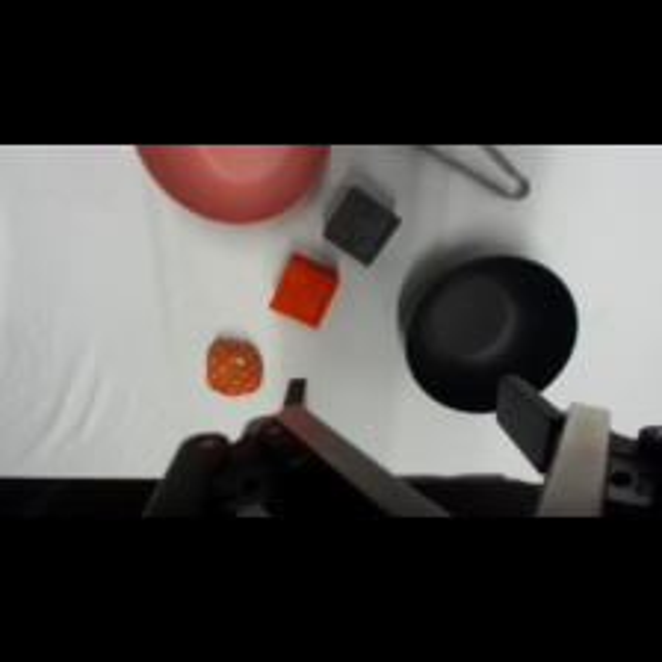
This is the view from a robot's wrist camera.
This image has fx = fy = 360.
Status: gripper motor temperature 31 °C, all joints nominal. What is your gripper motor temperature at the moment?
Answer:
My gripper motor temperature is 31 °C.
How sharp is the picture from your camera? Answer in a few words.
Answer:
Slightly blurry and low resolution
distance from camera to the spot at (231,367)?
Answer:
Approximately 40.3 centimetres.
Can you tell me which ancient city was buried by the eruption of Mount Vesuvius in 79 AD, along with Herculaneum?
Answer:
Pompeii
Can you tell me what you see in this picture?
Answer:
My open gripper is above a white surface with a pinkish-red bowl, a black bowl, two blocks, a small orange patterned object and part of a grey metal item.
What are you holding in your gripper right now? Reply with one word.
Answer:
Nothing
